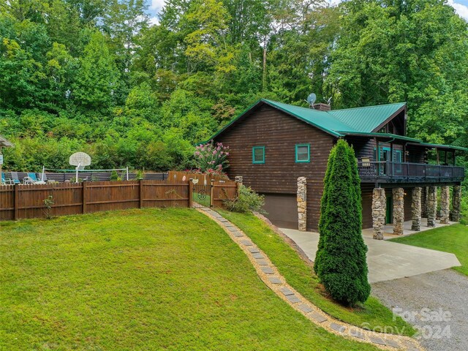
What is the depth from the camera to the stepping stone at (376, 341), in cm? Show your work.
Edge pixels: (369, 338), (384, 342)
True size across the line of sight ≈ 34.8 cm
Size in pixels = √((384 - 369)² + (342 - 338)²) = 16 px
Focal length ≈ 320 px
Distance = focal length · true size / size in pixels = 320 · 34.8 / 16 = 696.0 cm
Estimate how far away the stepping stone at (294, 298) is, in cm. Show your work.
Edge pixels: (286, 295), (300, 301)
True size across the line of sight ≈ 38.0 cm
Size in pixels = √((300 - 286)² + (301 - 295)²) = 15 px
Distance = focal length · true size / size in pixels = 320 · 38.0 / 15 = 810.7 cm
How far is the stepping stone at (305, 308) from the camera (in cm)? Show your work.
Edge pixels: (298, 304), (310, 312)
True size across the line of sight ≈ 32.7 cm
Size in pixels = √((310 - 298)² + (312 - 304)²) = 14 px
Distance = focal length · true size / size in pixels = 320 · 32.7 / 14 = 747.4 cm
